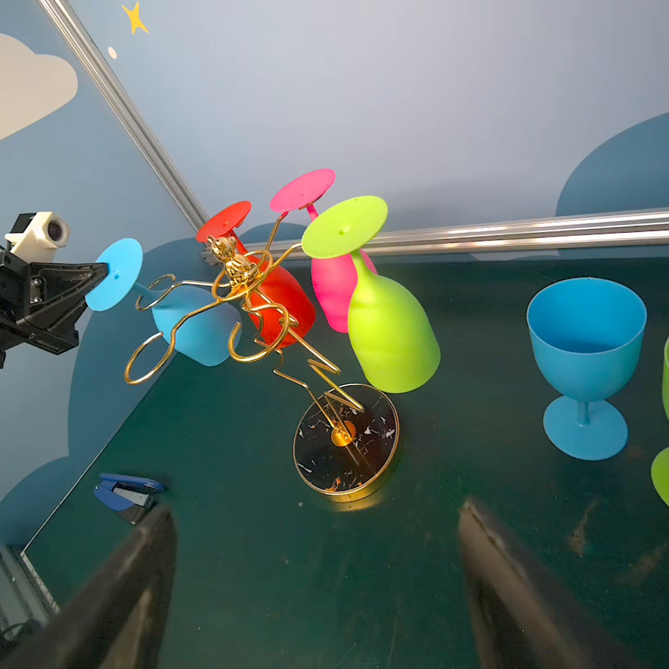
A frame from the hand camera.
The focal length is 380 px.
1. Does the blue cup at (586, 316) appear somewhere other than left of the photo's centre?
Yes
2. Which side border of the image, left or right, has less space between it and the blue cup?
Right
